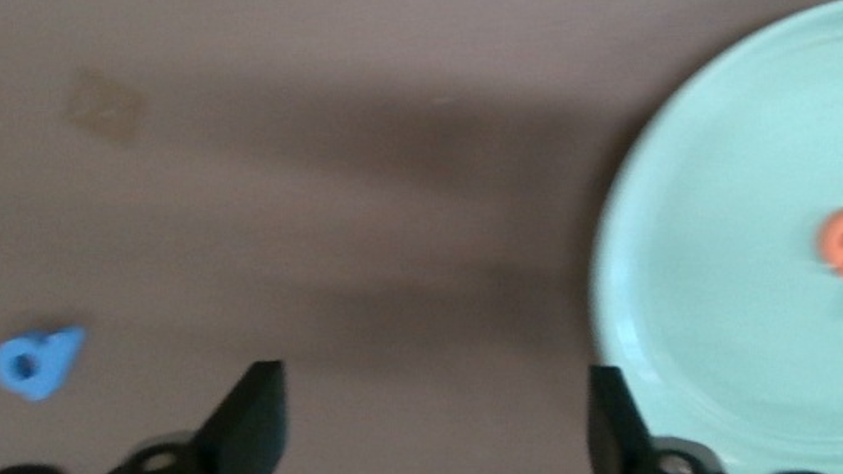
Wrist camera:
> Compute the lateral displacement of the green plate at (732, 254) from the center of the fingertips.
That's 10.5cm to the right.
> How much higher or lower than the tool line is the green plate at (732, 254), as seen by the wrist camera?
Target offset 1.3cm up.
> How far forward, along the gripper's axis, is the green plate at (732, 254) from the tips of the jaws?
It's 8.0cm.
